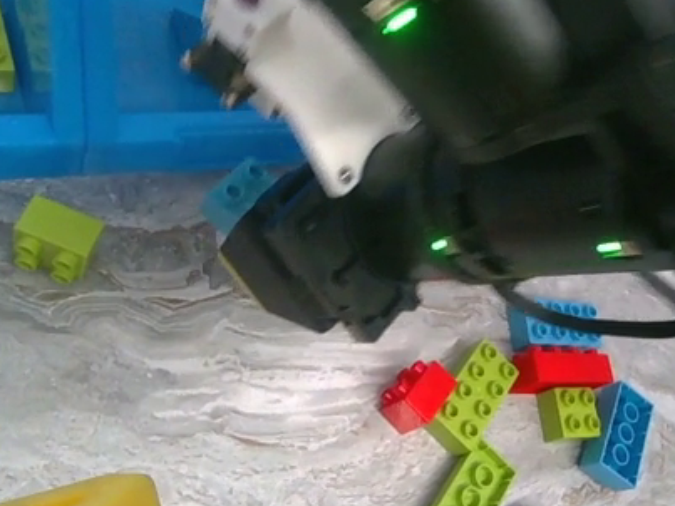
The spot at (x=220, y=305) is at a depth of 357 millimeters.
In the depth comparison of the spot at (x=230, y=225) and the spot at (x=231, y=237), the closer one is the spot at (x=231, y=237).
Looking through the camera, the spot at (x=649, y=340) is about 476 millimeters away.
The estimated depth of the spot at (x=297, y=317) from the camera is 281 millimeters.
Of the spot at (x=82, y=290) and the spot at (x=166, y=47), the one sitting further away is the spot at (x=166, y=47).
